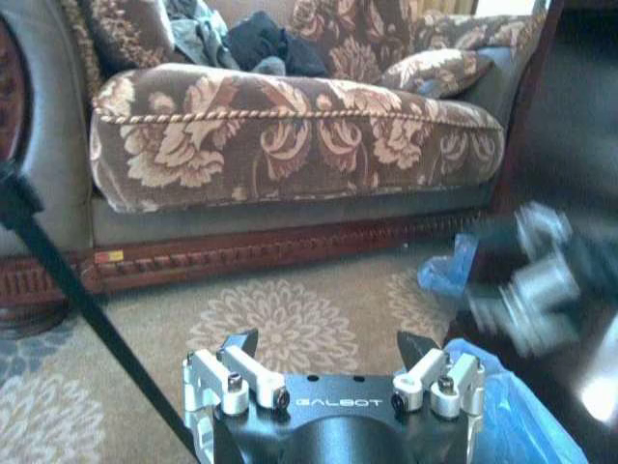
Input: i need the depth for the bag at (525,411)
Measure in cm. Round it.
Output: Roughly 40 cm from the viewpoint.
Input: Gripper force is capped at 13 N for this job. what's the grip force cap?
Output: 13 N
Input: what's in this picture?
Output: A robot gripper is in front of a floral sofa with clothes on it, with blue plastic bags on the patterned carpet.
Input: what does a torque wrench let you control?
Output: how tightly a fastener is turned
Input: depth from camera for point (257,235)
Measure in cm. Round it.
Output: 89 cm.
Input: Please tell me the depth of point (117,217) as seen from the camera. Measure in cm. Round it.
Output: Roughly 71 cm from the viewpoint.
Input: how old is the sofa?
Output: can't tell from the photo
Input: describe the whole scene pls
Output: It's a room with a carved-wood sofa upholstered in brown floral fabric, with crumpled clothes and a cushion on the seat. The carpet has large flower patterns, and there are blue plastic bags on the right near a dark surface. A gripper is at the bottom edge, and something metallic on the right is motion-blurred.
Input: Say the depth of point (486,90). Measure in cm. Round it.
Output: 125 cm from the camera.
